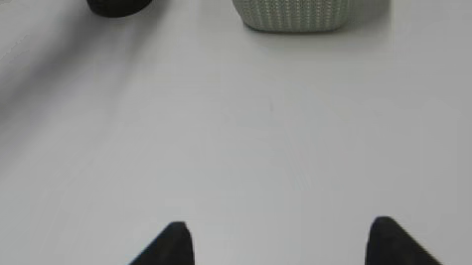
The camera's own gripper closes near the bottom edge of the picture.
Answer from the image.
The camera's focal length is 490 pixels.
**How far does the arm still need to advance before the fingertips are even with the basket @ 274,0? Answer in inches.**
That'd be 16 inches.

